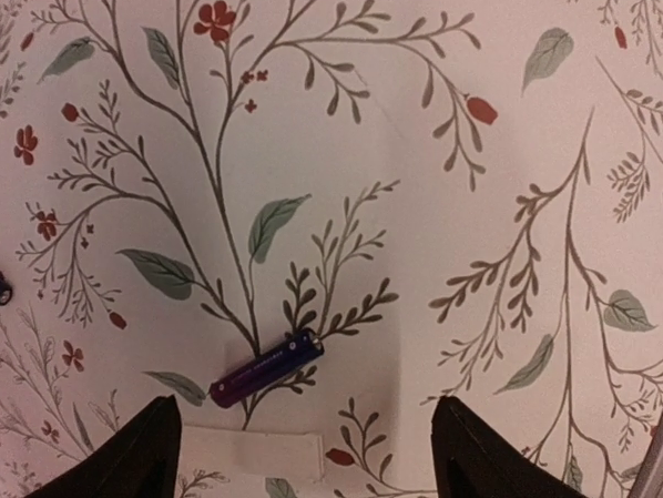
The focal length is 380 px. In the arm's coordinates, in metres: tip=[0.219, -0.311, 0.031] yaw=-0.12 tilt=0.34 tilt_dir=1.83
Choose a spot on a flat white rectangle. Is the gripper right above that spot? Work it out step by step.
Flat white rectangle: at (253, 453)
Where the gripper would land: (318, 370)
Offset right in the picture: about -0.025 m
Offset up in the picture: about -0.041 m
Picture right, in the arm's axes = (cos(yaw), sin(yaw)) = (cos(-0.12), sin(-0.12)) = (0.993, -0.120)
Picture up, in the arm's axes = (-sin(yaw), cos(yaw)) = (0.120, 0.993)
Move = offset right * picture right + offset up * picture up = -0.025 * (0.993, -0.120) + (-0.041) * (0.120, 0.993) = (-0.030, -0.038) m
Goal = tip + move = (0.219, -0.311) + (-0.030, -0.038) = (0.189, -0.349) m
Length of the move = sqrt((-0.030)^2 + (-0.038)^2) = 0.048 m
Lined up (within 0.02 m)? 0.048 >= 0.02, so no
